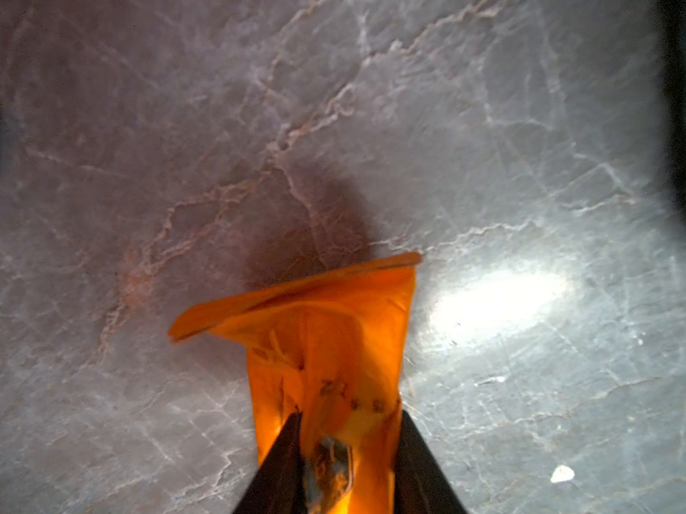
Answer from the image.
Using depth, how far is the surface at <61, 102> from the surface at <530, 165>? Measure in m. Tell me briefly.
Around 0.126 metres.
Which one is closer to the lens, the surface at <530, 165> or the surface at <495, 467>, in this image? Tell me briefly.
The surface at <530, 165> is nearer.
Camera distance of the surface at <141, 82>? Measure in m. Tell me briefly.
It's about 0.078 metres away.
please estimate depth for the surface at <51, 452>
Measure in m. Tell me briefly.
I'd estimate 0.126 metres.
